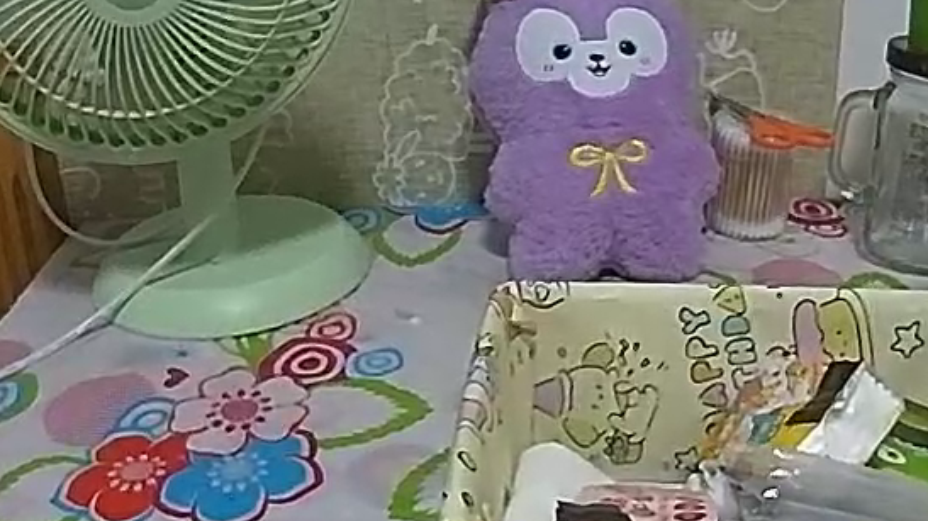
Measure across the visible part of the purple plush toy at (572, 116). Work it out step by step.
Physical span ≈ 12.7 cm
Endpoints: (489, 128), (701, 100)
Span in pixels = √((701 − 489)² + (128 − 100)²) = 214 px
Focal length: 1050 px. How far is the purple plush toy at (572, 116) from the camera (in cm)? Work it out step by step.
Depth = focal length × physical span / span in pixels = 1050 × 12.7 / 214 = 62.3 cm
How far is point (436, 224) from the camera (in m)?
0.69
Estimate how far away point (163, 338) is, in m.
0.55
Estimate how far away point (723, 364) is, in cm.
39.2
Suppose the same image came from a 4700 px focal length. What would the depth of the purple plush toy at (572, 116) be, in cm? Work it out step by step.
Depth = focal length × physical span / span in pixels = 4700 × 12.7 / 214 = 278.9 cm
